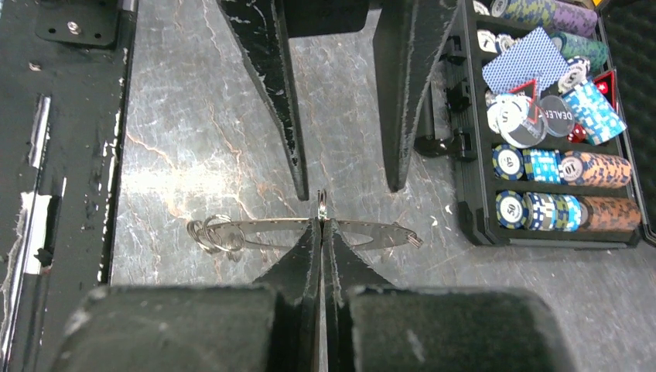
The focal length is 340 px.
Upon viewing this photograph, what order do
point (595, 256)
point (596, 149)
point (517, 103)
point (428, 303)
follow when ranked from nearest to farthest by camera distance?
point (428, 303)
point (517, 103)
point (596, 149)
point (595, 256)

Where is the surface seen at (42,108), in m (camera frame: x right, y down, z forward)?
(-0.272, -0.076, 0.317)

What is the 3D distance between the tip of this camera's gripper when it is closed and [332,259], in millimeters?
52

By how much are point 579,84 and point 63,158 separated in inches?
21.70

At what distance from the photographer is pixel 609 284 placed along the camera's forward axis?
1.364ft

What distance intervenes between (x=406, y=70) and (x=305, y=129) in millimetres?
263

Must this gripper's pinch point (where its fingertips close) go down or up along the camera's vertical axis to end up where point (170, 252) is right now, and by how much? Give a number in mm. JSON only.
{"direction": "down", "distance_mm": 45}

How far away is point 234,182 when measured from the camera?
344mm

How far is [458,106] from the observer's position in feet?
1.238

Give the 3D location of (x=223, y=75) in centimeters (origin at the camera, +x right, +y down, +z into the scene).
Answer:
(-11.4, -12.4, 37.0)

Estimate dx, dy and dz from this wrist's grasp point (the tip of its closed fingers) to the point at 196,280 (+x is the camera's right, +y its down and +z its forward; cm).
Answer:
(-12.1, 7.1, 16.5)

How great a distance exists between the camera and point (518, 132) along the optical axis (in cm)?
36.2

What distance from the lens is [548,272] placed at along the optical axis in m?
0.401

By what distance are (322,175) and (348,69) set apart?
0.140 metres

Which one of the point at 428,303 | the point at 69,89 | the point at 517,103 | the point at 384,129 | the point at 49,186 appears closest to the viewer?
the point at 428,303

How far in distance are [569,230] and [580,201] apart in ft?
0.120

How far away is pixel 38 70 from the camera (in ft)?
1.064

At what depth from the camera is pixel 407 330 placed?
0.104ft

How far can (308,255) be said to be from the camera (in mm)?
100

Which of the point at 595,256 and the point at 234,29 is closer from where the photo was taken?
the point at 234,29

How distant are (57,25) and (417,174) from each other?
408 millimetres

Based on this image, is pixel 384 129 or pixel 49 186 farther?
pixel 49 186

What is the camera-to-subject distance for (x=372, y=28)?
43.0cm

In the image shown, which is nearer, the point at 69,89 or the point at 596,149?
the point at 69,89

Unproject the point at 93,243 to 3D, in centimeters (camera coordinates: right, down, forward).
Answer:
(-21.3, 5.2, 30.3)

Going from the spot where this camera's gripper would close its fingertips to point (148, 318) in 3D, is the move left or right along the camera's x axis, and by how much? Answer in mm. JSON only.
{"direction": "left", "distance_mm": 16}

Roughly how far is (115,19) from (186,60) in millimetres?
79
